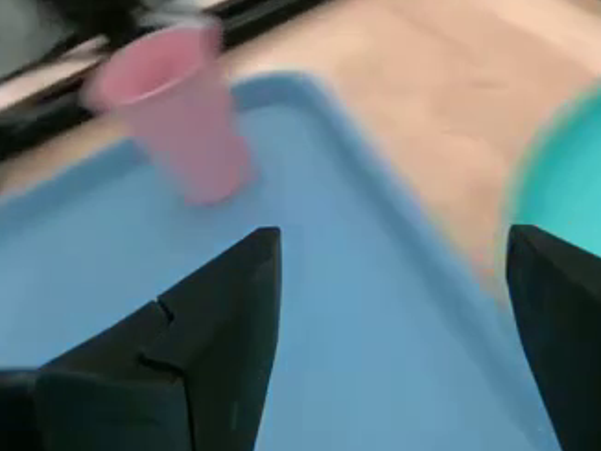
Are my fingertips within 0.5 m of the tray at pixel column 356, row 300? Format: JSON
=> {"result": true}
